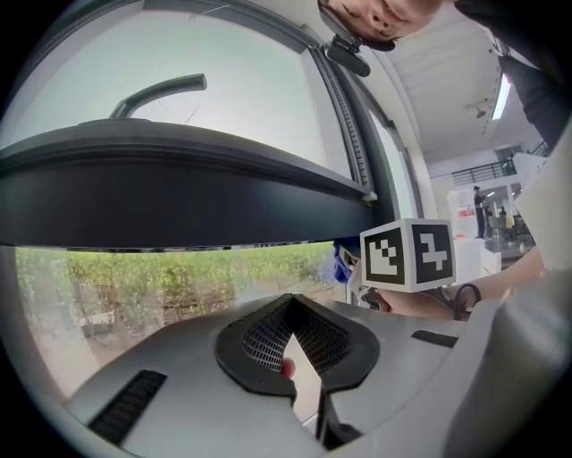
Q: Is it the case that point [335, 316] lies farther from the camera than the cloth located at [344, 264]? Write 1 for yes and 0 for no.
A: 0
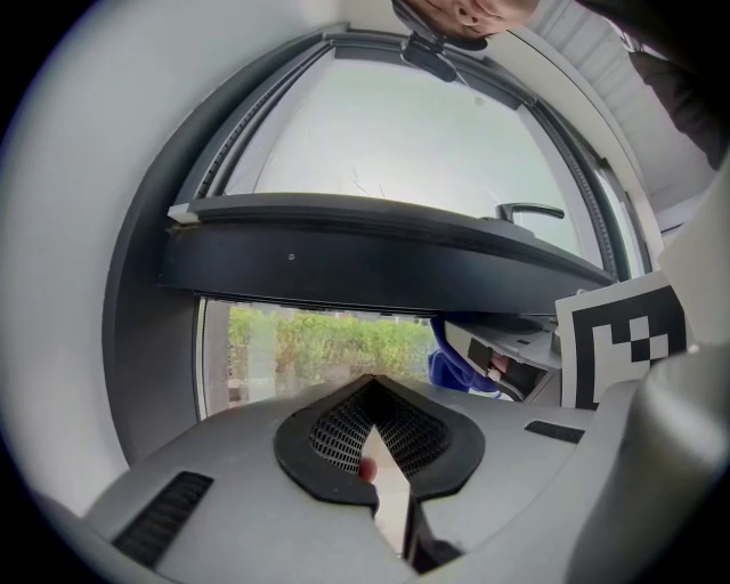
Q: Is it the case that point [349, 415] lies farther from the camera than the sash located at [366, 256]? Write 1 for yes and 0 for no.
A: 0
